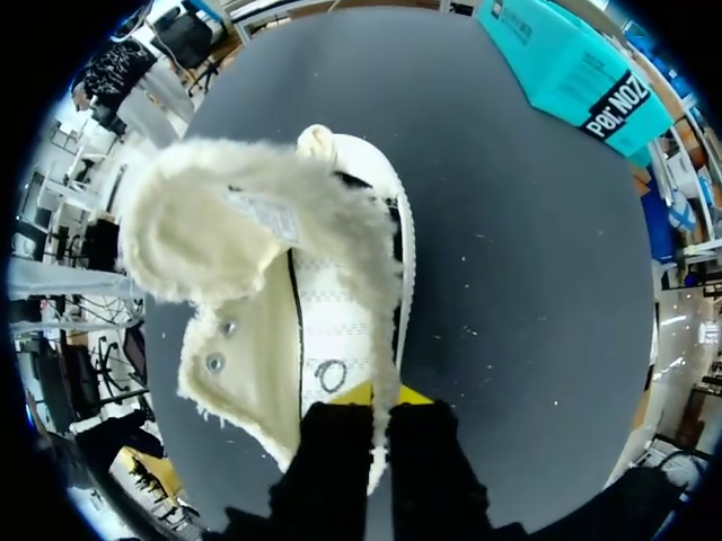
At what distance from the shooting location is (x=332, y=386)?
0.152 metres

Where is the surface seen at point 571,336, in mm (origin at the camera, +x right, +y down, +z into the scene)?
(180, 45, 160)

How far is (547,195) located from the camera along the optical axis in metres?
0.171

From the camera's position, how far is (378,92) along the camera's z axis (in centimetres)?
18.9

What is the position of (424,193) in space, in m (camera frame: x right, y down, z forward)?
(0.039, -0.076, 0.176)

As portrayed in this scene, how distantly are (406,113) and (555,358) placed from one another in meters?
0.269

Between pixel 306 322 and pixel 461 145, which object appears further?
pixel 461 145

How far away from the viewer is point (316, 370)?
15.4 cm

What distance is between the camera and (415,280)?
0.171 meters

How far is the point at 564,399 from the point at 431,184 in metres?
0.238

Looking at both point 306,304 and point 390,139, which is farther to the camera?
point 390,139

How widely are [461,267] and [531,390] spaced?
0.415ft

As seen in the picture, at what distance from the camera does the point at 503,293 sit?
167 millimetres

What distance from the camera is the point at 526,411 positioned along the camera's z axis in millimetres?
158

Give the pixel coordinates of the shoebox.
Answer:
(575,67)

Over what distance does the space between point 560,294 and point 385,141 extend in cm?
20.8

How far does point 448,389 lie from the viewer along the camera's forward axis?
164mm
